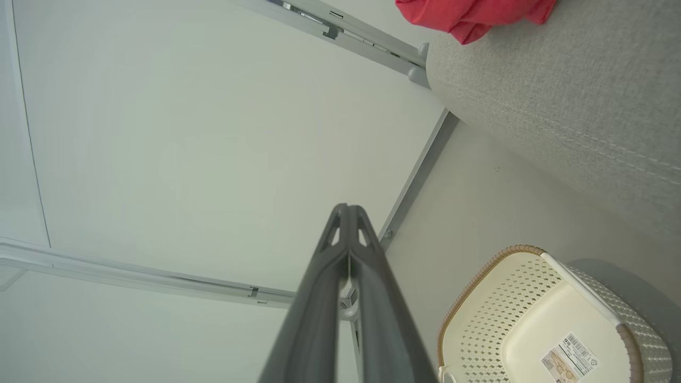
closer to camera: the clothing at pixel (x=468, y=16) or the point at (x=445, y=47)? clothing at pixel (x=468, y=16)
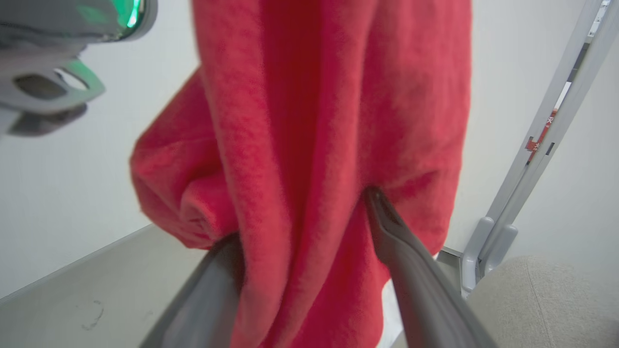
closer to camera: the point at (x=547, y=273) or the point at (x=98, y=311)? point at (x=547, y=273)
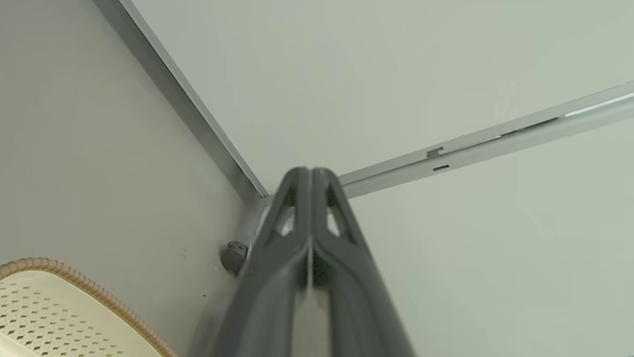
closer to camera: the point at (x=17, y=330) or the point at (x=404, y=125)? point at (x=17, y=330)
